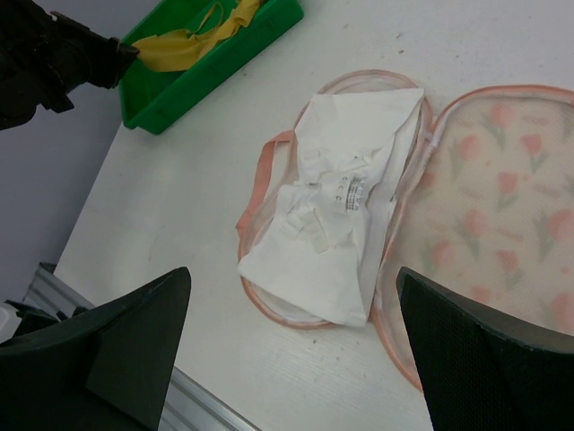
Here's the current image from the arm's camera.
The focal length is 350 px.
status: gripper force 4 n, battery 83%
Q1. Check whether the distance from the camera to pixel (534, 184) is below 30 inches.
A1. yep

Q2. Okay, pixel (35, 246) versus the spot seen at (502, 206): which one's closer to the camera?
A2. the spot seen at (502, 206)

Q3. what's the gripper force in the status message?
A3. 4 n

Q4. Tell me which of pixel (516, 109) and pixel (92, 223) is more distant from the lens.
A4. pixel (92, 223)

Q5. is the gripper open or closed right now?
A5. it's open

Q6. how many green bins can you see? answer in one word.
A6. one

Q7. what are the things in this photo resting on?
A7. they're on a plain white tabletop.

